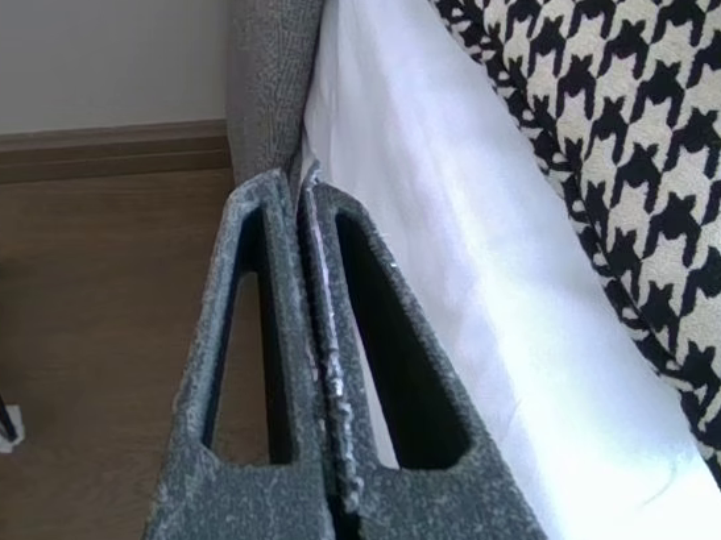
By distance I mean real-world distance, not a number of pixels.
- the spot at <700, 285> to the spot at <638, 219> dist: 0.7 inches.
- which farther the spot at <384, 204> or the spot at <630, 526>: The spot at <384, 204>.
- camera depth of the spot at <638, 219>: 7.9 inches.
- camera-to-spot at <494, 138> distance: 11.7 inches.
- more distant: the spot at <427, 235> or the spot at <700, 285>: The spot at <427, 235>.
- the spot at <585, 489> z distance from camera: 10.0 inches.
